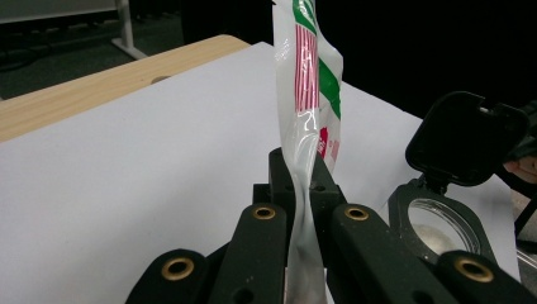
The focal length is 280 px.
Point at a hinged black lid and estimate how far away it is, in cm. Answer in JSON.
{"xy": [466, 136], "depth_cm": 21.8}
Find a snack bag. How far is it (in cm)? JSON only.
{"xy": [308, 60], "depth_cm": 9.9}
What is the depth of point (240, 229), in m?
0.067
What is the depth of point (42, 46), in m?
1.591
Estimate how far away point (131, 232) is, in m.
0.243
